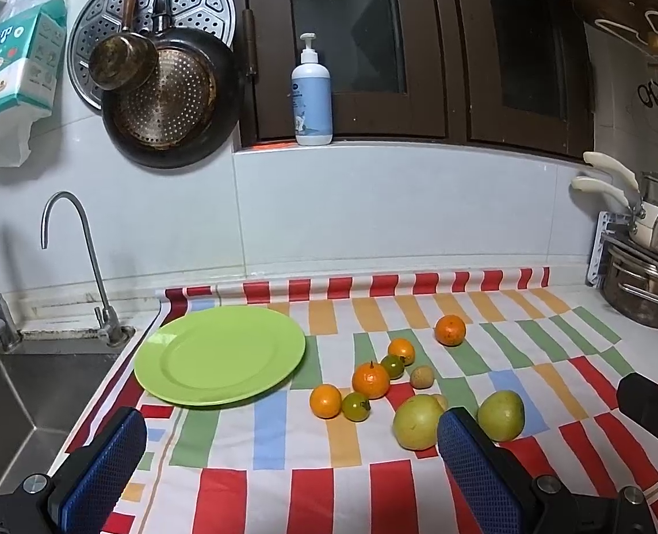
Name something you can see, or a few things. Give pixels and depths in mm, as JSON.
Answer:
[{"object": "green plate", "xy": [220, 356], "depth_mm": 427}, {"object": "soap bottle", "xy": [312, 97], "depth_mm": 499}]

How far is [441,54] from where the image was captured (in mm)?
547

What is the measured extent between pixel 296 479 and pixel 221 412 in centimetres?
11.9

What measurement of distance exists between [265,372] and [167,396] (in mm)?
115

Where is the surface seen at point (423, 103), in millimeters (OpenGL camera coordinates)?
(175, 298, -575)

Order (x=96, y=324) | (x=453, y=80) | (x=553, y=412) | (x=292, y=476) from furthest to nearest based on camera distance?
(x=453, y=80)
(x=96, y=324)
(x=553, y=412)
(x=292, y=476)

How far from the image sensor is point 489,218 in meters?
0.589

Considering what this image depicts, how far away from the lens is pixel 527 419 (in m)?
0.307

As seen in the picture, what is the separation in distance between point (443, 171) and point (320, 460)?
472mm

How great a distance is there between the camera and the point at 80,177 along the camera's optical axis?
485 millimetres

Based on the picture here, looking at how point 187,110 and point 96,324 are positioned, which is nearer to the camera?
point 187,110

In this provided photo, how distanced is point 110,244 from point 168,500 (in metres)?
0.466

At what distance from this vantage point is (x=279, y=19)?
1.637ft

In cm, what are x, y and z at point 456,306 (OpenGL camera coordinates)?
(21.0, -6.1, -55.3)

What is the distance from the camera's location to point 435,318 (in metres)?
0.520

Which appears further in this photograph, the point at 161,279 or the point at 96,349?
the point at 161,279

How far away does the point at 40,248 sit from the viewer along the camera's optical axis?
1.688 feet

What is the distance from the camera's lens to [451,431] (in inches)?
3.79
